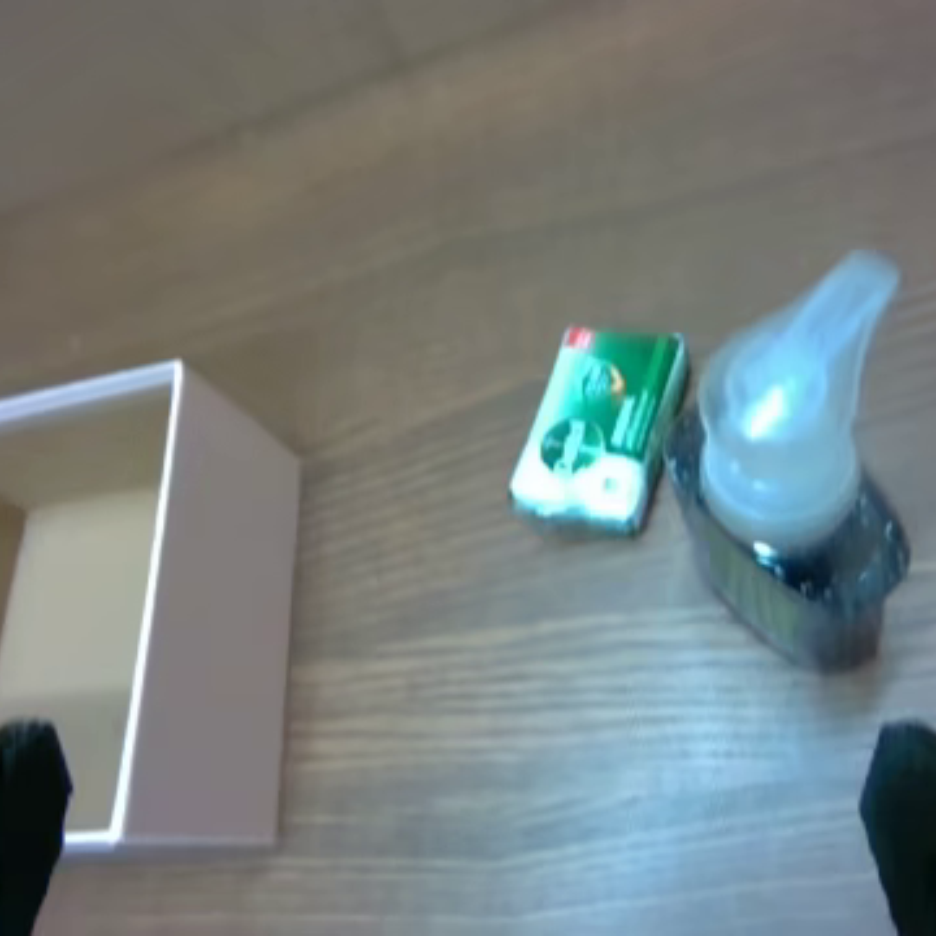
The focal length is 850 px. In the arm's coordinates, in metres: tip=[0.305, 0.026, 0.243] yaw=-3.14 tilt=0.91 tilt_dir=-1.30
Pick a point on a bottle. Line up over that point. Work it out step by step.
Bottle: at (791, 495)
Where the gripper would land: (673, 837)
Offset right in the picture ≈ 0.050 m
Offset up in the picture ≈ 0.078 m
Picture right, in the arm's axes = (cos(yaw), sin(yaw)) = (cos(-3.14), sin(-3.14)) = (-1.000, -0.002)
Picture up, in the arm's axes = (-sin(yaw), cos(yaw)) = (0.002, -1.000)
Move = offset right × picture right + offset up × picture up = 0.050 × (-1.000, -0.002) + 0.078 × (0.002, -1.000) = (-0.050, -0.078) m
New position = tip + move = (0.305, 0.026) + (-0.050, -0.078) = (0.255, -0.052) m
Length of the move = √((-0.050)² + (-0.078)²) = 0.093 m
Lined up already (within 0.02 m)? 0.093 ≥ 0.02, so no
